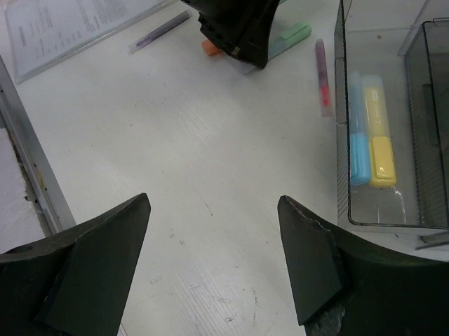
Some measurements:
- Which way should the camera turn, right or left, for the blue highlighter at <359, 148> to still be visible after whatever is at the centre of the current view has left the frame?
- Right
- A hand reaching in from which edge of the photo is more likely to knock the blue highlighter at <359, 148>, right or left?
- Right
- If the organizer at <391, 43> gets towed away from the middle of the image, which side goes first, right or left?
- Right
